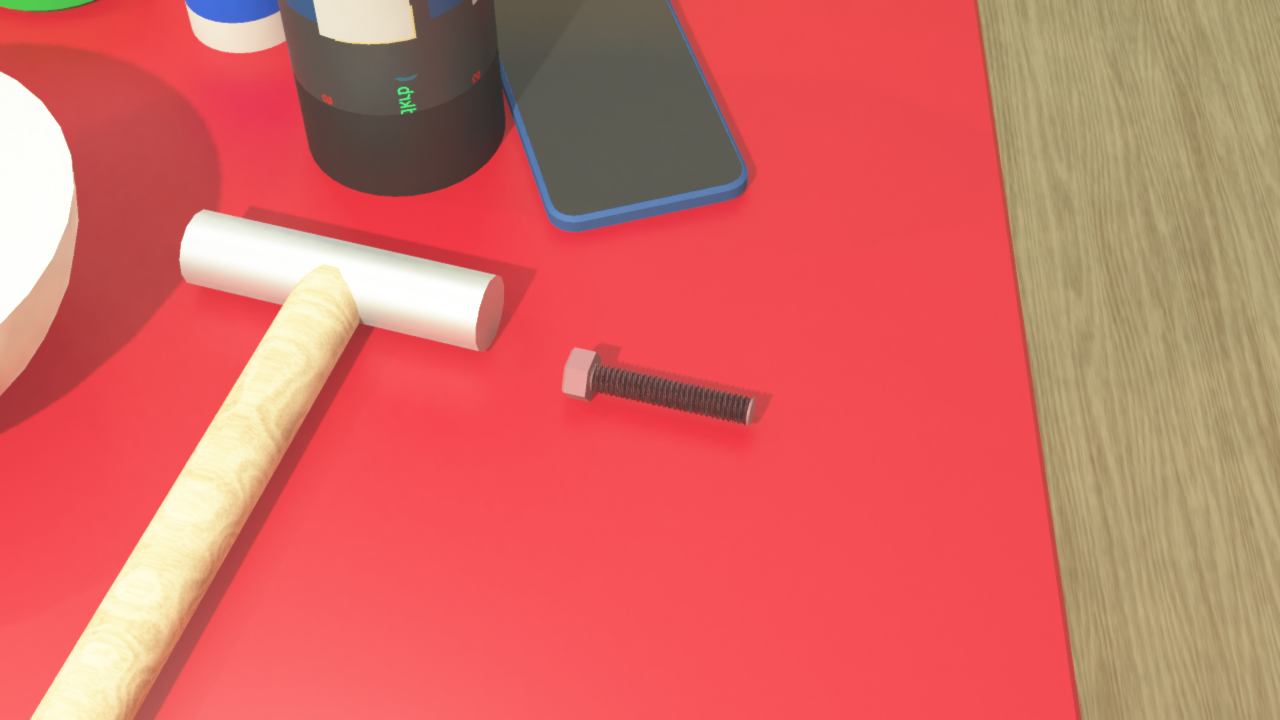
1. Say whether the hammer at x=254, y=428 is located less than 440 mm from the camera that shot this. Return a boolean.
false
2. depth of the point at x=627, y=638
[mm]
Seen from the camera, the point at x=627, y=638 lies at a depth of 560 mm.
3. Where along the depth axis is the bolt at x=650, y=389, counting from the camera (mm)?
Judging by eye, the bolt at x=650, y=389 is 610 mm from the camera.
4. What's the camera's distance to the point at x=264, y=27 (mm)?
The image puts the point at x=264, y=27 at a depth of 738 mm.
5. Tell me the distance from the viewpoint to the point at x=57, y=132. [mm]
Seen from the camera, the point at x=57, y=132 lies at a depth of 612 mm.
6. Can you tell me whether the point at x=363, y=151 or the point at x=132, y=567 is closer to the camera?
Between the point at x=363, y=151 and the point at x=132, y=567, the one more in the foreground is the point at x=132, y=567.
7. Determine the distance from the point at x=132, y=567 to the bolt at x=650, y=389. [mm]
A straight line from the point at x=132, y=567 to the bolt at x=650, y=389 would be 173 mm long.
